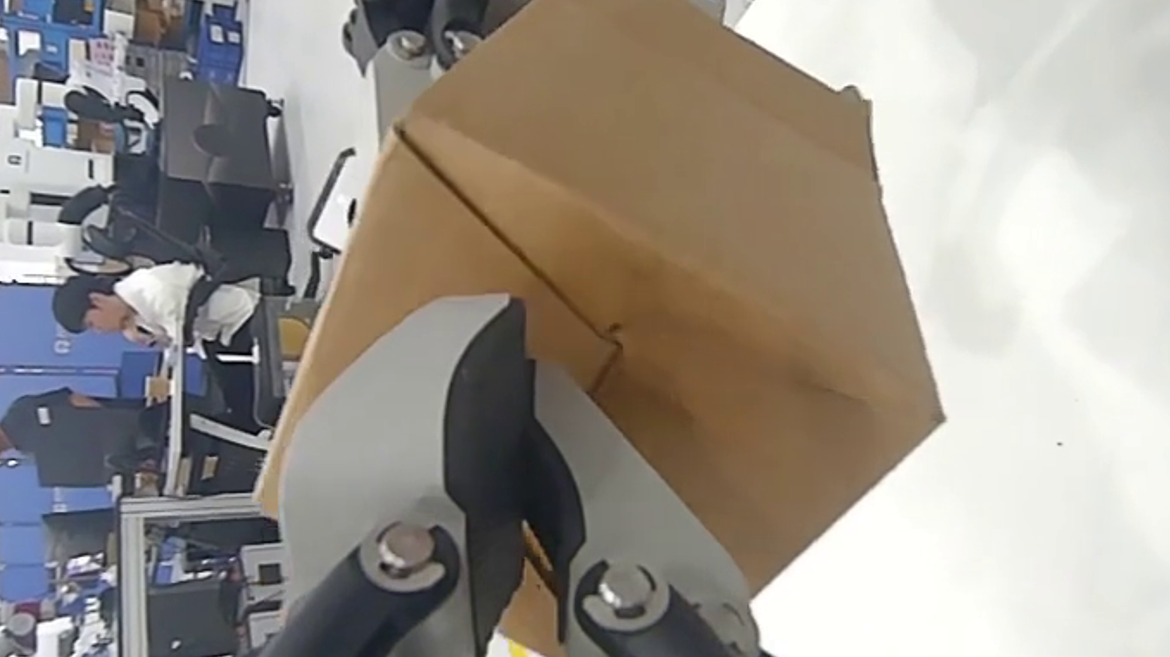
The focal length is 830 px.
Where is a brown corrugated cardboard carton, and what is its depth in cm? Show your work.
Location: (682, 214)
Endpoints: (374, 177), (925, 356)
Size in pixels = sqrt((925 - 374)^2 + (356 - 177)^2) = 579 px
Actual size: about 8.5 cm
Distance = focal length * actual size / size in pixels = 830 * 8.5 / 579 = 12.2 cm
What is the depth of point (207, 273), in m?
3.330
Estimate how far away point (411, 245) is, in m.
0.121
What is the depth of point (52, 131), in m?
4.358
